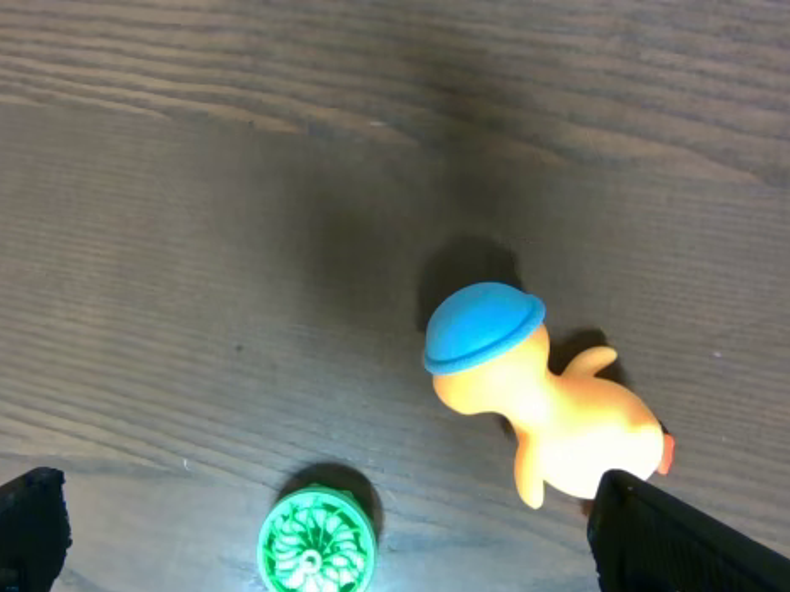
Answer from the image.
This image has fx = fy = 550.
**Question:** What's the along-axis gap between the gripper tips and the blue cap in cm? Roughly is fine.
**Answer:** 12

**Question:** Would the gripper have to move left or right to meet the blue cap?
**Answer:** right

